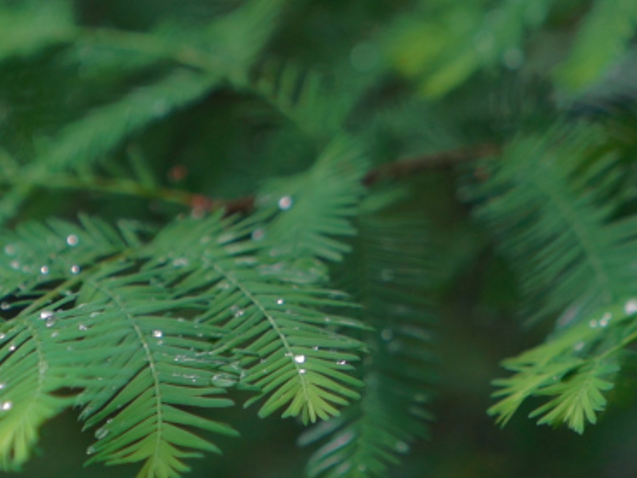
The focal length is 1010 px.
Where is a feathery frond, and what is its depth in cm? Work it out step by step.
Location: (570, 225)
Edges: (510, 145), (625, 297)
Size in pixels = sqrt((625 - 510)**2 + (297 - 145)**2) = 191 px
True size ~ 5.5 cm
Distance = focal length * true size / size in pixels = 1010 * 5.5 / 191 = 29.1 cm
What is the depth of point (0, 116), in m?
0.353
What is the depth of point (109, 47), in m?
0.347
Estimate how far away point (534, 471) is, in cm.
41.8
